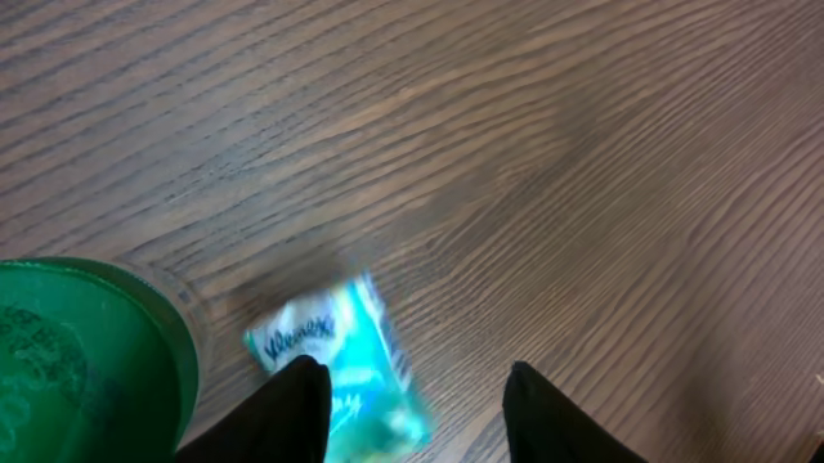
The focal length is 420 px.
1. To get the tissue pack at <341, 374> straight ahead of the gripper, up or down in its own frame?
down
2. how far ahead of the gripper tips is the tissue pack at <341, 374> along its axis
6.3 cm
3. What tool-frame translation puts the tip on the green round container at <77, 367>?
6.9 cm to the left, then 0.9 cm up, then 0.6 cm back
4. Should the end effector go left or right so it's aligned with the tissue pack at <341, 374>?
left
